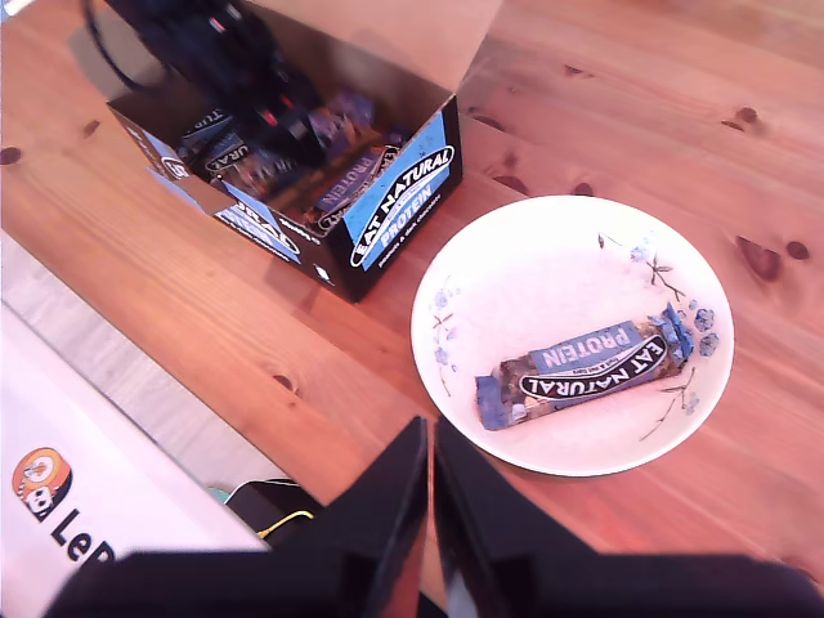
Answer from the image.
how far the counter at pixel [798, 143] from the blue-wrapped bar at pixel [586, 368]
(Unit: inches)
10.5 inches.
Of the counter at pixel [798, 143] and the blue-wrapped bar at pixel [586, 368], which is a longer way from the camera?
The counter.
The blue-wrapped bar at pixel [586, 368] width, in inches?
1.5 inches.
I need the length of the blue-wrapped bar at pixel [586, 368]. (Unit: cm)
13.5 centimeters.
